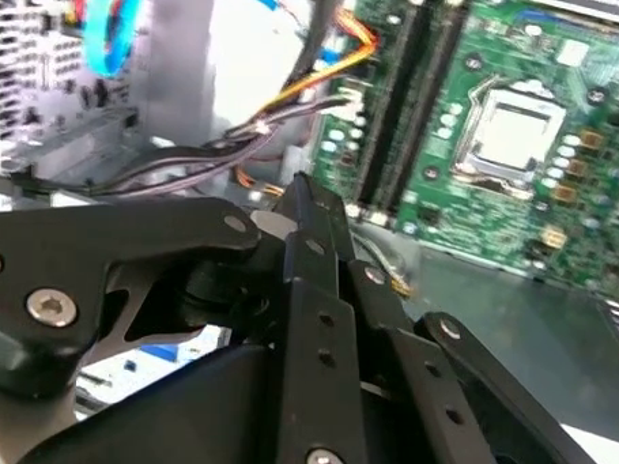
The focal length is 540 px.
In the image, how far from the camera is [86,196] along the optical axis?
0.908 feet

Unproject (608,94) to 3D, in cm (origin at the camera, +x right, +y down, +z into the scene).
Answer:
(17.9, -8.2, 33.7)

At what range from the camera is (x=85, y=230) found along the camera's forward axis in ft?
0.301

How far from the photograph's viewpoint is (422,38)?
337 mm

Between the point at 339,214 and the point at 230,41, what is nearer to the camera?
the point at 339,214

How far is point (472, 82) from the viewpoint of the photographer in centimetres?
34.8

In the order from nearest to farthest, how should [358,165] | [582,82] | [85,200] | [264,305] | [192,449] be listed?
[192,449]
[264,305]
[85,200]
[582,82]
[358,165]

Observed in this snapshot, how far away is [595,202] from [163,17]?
1.059 feet

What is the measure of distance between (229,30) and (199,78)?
0.042 metres

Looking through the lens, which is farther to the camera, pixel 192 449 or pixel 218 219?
pixel 218 219

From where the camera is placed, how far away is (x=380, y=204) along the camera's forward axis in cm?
38.7

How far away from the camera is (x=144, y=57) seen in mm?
400

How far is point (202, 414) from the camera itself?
7.4 cm

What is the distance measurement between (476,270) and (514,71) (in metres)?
0.139

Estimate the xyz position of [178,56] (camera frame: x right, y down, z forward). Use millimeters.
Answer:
(-97, -130, 397)

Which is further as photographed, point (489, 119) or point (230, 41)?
point (230, 41)

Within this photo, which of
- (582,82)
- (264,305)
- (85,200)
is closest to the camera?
(264,305)

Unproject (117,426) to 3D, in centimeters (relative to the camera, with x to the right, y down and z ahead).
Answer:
(-2.5, 2.5, 6.7)

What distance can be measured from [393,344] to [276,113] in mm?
245

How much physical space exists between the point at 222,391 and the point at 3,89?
0.255m

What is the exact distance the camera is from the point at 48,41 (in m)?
0.292

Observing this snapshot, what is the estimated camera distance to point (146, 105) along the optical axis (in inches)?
16.42

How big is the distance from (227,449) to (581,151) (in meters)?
0.344
